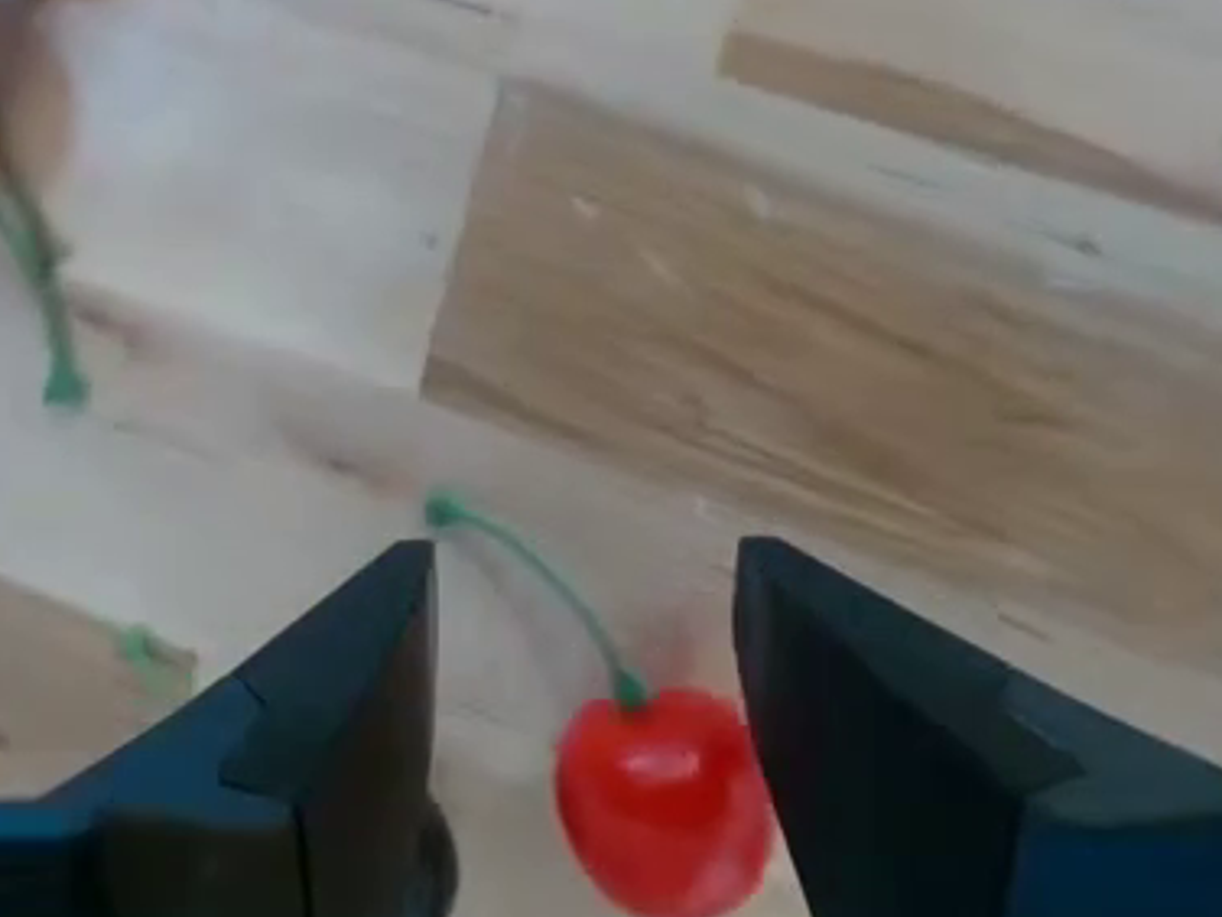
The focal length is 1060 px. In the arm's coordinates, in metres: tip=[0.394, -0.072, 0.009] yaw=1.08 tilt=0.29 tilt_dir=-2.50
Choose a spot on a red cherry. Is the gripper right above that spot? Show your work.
Red cherry: pixel (661, 788)
Where the gripper would land: (615, 537)
Error right in the image ~ 0.008 m
Error up in the image ~ -0.025 m
Image right, in the arm's axes = (cos(yaw), sin(yaw)) = (cos(1.08), sin(1.08)) = (0.471, 0.882)
Image up, in the arm's axes = (-sin(yaw), cos(yaw)) = (-0.882, 0.471)
Move = error right * image right + error up * image up = 0.008 * (0.471, 0.882) + (-0.025) * (-0.882, 0.471) = (0.026, -0.005) m
Goal = tip + move = (0.394, -0.072) + (0.026, -0.005) = (0.420, -0.077) m
Distance to move = sqrt(0.026**2 + (-0.005)**2) = 0.026 m
Lined up (within 0.02 m)? 0.026 >= 0.02, so no
